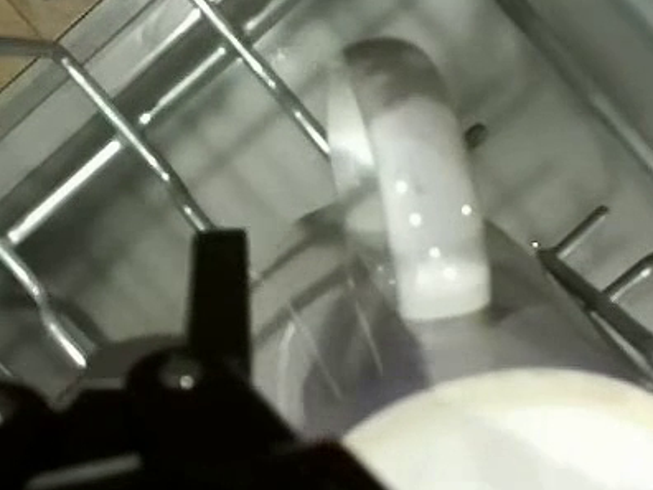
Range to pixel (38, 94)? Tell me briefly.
Approximately 25.2 inches.
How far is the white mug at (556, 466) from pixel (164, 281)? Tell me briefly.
approx 20.8 inches
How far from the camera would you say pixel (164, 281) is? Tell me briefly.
27.2 inches or so.
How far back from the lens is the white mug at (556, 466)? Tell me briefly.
Maybe 7.0 inches.
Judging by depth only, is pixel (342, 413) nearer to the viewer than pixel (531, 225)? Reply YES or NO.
YES.
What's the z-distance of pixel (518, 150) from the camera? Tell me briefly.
Roughly 26.6 inches from the viewpoint.
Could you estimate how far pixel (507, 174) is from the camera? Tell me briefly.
Close to 26.7 inches.
